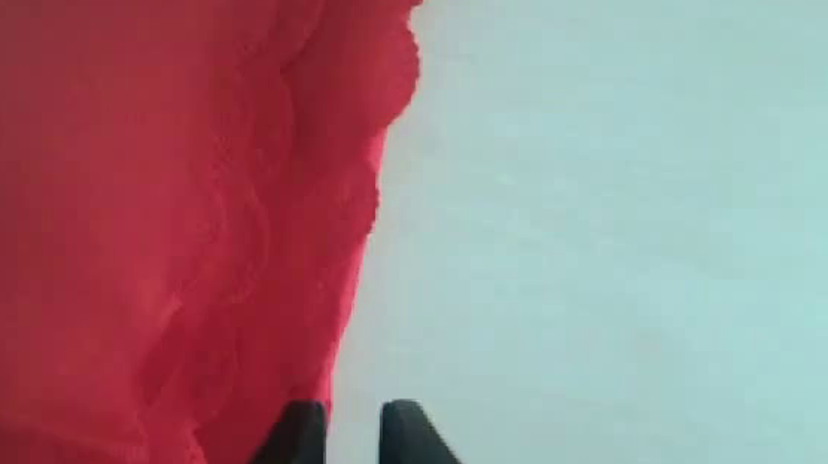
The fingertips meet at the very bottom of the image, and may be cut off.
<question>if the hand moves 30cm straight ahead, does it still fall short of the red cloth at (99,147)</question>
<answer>no</answer>
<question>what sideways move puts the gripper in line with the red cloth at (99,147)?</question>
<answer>left: 7.9cm</answer>
